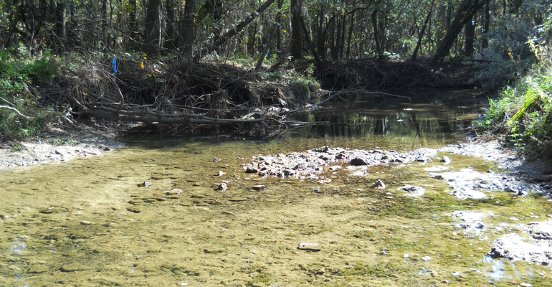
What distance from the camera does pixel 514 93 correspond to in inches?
296

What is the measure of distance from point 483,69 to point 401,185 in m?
11.9

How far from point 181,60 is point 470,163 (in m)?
7.37

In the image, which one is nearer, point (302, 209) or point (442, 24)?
point (302, 209)

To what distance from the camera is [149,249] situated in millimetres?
2957

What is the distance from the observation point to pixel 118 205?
13.0 feet

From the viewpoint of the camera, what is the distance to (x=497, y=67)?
12766 millimetres

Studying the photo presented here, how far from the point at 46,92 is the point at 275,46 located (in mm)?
22595

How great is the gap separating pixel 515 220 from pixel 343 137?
461cm

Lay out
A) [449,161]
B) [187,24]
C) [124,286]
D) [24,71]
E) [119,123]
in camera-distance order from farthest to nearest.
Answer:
[187,24] > [119,123] > [24,71] > [449,161] > [124,286]

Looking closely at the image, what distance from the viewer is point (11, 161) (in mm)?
5496

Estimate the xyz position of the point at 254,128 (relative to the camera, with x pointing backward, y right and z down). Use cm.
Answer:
(-855, -47, -32)

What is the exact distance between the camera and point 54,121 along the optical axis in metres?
6.92

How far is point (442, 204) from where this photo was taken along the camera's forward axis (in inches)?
148

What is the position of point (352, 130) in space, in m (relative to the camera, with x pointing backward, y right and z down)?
(-8.67, 1.71, -0.30)

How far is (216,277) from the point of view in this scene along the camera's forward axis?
254 cm

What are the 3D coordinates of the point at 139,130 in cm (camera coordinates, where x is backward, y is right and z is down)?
(-889, -314, -30)

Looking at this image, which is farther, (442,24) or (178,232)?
(442,24)

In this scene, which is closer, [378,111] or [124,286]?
[124,286]

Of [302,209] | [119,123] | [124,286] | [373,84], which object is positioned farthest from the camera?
[373,84]

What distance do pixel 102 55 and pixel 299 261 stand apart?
788 cm

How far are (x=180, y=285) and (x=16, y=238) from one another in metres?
1.67

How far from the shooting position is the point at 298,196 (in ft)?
13.7
